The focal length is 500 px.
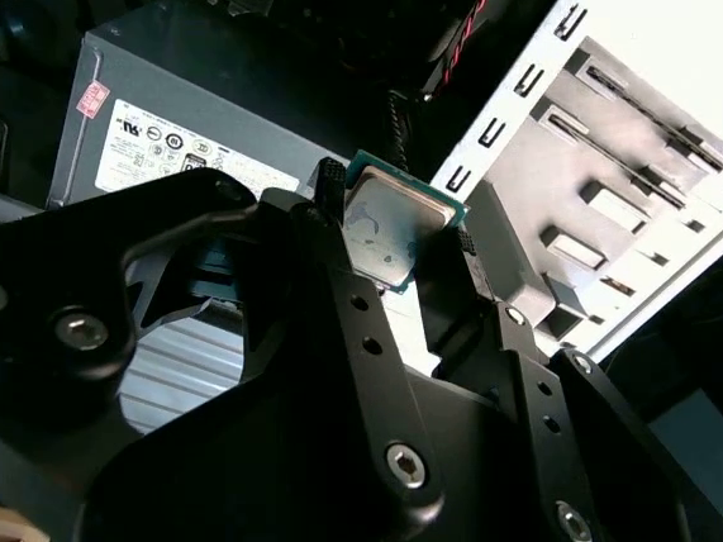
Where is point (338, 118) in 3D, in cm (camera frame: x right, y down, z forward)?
(-1.1, -7.5, 24.3)

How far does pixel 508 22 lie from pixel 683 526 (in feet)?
0.537

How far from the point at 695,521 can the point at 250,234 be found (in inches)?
3.77

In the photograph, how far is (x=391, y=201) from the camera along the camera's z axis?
142mm

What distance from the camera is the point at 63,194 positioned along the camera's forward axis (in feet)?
0.707

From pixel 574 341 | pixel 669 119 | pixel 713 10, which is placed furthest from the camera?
pixel 574 341

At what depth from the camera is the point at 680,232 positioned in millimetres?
425

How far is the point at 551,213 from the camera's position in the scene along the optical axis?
401mm

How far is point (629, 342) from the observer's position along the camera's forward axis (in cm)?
162.2

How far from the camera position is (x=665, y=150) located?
1.218 feet

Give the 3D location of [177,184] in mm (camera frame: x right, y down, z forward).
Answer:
(-37, -17, 100)

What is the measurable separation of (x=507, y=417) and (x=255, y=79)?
7.58 inches

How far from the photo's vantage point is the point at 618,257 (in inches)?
16.83

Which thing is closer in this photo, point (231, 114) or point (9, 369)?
point (9, 369)

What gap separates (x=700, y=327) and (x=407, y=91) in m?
1.703

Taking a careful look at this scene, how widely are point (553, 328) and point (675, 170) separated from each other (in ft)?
0.524

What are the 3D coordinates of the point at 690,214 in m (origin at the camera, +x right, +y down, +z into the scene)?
(0.278, -0.048, 0.415)

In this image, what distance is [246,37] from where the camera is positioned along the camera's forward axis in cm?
26.7

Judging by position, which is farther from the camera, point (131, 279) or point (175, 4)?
point (175, 4)

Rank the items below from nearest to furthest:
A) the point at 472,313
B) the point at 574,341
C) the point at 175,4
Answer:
the point at 472,313 → the point at 175,4 → the point at 574,341

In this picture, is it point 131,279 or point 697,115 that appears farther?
point 697,115

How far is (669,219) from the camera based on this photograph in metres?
0.417
